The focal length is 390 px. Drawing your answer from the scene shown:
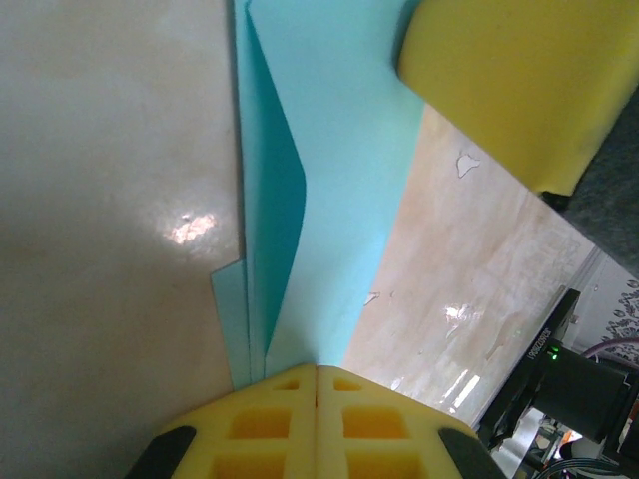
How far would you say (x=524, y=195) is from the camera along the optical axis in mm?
171

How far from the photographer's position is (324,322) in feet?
0.299

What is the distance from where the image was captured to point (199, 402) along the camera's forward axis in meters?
0.072

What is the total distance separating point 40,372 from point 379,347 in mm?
90

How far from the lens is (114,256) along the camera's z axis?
0.051m

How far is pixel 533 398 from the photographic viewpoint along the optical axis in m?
0.334

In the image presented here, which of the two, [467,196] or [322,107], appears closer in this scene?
[322,107]

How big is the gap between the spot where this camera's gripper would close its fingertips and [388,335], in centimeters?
3.5

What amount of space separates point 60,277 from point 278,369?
5.0 cm

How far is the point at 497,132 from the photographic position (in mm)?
62

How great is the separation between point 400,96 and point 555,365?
1.134ft

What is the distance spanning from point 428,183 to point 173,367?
76 mm

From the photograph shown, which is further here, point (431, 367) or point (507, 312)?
point (507, 312)

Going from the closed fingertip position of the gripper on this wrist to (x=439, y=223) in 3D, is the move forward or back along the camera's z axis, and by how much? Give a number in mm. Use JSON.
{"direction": "forward", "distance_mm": 24}

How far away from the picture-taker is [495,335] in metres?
0.227

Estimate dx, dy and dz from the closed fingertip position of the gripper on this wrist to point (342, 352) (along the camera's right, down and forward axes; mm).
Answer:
(7, -6, 8)

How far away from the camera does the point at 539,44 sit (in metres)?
0.056

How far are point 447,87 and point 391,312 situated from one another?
0.225 ft

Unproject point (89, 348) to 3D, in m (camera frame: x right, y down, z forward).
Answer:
(-0.030, 0.014, 0.053)

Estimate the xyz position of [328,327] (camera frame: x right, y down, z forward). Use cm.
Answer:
(0.4, 2.0, 9.3)

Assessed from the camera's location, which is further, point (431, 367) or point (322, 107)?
point (431, 367)

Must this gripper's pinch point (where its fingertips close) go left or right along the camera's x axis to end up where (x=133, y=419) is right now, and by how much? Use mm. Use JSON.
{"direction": "left", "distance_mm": 29}

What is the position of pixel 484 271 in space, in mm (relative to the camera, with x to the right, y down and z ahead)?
(73, 12, 167)

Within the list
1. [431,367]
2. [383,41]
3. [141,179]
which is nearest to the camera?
[141,179]

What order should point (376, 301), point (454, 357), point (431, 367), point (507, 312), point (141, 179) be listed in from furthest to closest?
1. point (507, 312)
2. point (454, 357)
3. point (431, 367)
4. point (376, 301)
5. point (141, 179)

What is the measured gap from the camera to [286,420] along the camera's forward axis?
71 mm

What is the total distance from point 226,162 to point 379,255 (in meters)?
0.052
